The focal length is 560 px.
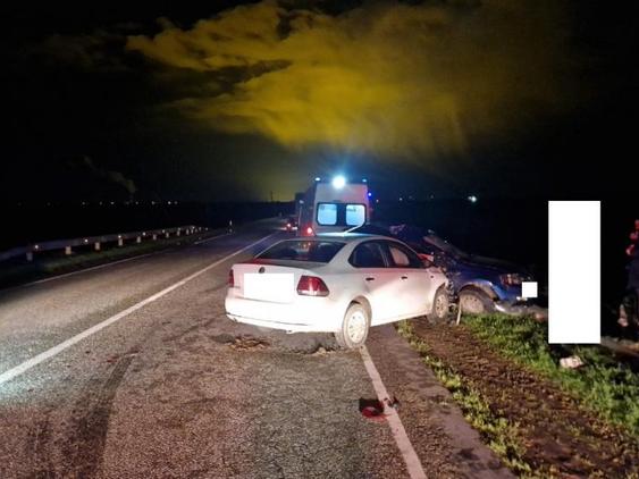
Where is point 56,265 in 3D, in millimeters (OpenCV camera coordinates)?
(-9117, 888, 18891)

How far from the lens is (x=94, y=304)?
1075cm

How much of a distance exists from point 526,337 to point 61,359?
6.39 metres

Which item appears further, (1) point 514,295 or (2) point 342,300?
(1) point 514,295

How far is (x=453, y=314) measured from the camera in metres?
9.80

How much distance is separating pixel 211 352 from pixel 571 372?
170 inches

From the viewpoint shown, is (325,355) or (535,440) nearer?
(535,440)

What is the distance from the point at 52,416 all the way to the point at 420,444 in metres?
3.24

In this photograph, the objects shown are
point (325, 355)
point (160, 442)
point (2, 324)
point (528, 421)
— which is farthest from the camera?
point (2, 324)

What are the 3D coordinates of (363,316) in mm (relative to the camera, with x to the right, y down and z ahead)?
(599, 1050, 7766)

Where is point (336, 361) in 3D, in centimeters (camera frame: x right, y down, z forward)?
(21, 152, 705)

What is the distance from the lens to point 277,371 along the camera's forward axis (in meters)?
6.56

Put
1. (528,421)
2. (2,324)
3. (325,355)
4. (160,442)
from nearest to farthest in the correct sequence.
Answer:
(160,442) → (528,421) → (325,355) → (2,324)

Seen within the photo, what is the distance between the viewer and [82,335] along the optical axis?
8065 millimetres

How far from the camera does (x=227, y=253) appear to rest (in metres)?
23.0

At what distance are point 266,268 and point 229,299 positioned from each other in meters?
0.79

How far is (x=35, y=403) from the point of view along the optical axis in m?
5.24

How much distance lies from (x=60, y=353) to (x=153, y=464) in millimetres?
3647

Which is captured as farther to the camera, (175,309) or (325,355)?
(175,309)

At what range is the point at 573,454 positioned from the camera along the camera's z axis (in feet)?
15.2

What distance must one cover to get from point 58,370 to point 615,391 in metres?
6.05

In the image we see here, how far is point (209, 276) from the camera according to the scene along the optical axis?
601 inches

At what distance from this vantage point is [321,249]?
805 cm
